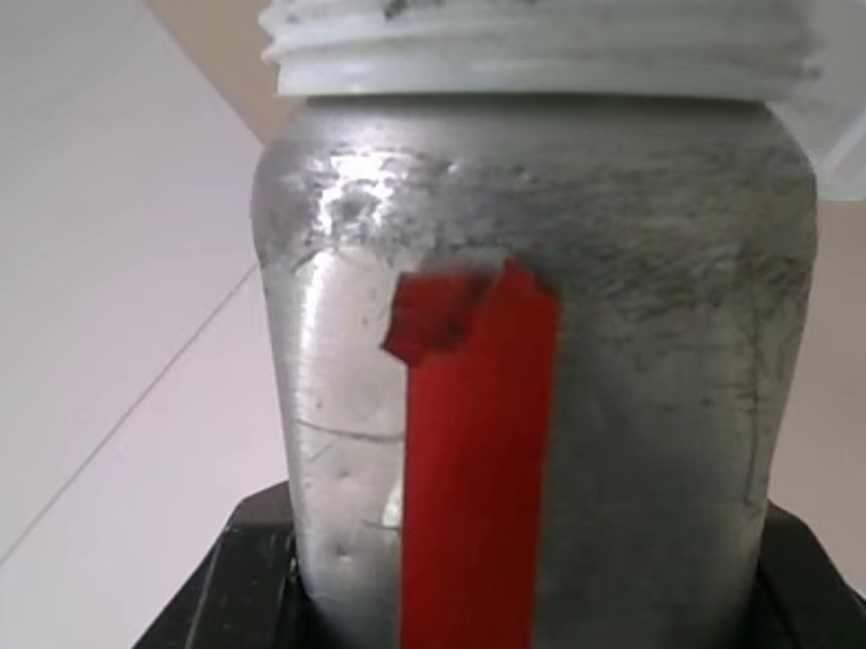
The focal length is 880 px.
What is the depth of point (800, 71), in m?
0.06
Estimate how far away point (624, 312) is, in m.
0.06
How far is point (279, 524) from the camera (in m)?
0.08
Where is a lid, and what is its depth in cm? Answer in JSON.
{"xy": [507, 27], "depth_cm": 5.7}
